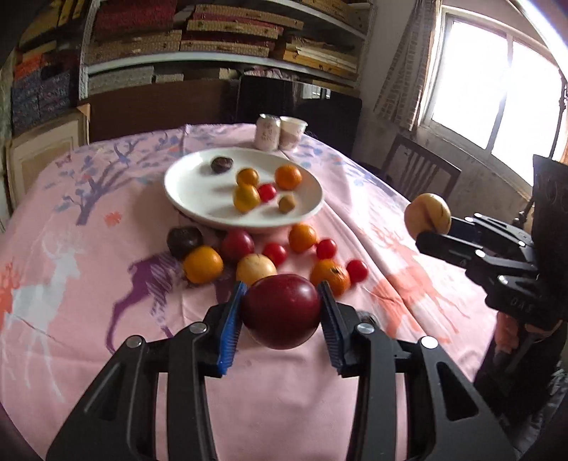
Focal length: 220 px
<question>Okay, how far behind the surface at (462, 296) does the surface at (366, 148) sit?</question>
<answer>131 cm</answer>
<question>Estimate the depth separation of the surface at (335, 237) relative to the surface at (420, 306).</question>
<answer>8 cm</answer>
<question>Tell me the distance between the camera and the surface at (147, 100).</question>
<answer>84 cm</answer>
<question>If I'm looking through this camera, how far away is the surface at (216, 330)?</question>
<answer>8 cm</answer>
